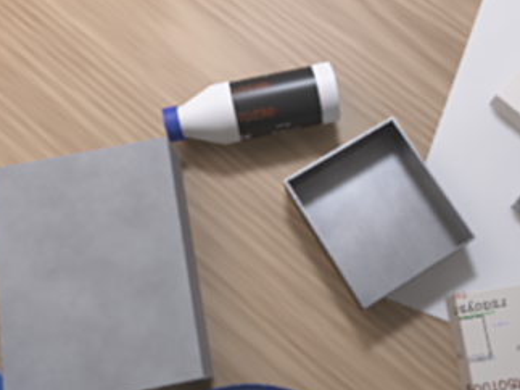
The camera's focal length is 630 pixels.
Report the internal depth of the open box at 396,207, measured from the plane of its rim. About 3.2 centimeters.
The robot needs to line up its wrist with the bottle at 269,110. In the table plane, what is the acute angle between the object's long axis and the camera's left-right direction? About 12 degrees.
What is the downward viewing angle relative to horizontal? About 74 degrees.
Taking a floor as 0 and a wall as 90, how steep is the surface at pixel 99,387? About 0 degrees.
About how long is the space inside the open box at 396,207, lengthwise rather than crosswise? About 11.9 centimeters.
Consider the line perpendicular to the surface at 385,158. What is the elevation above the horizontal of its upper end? About 90 degrees.
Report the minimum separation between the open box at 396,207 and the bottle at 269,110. About 2.5 centimeters.
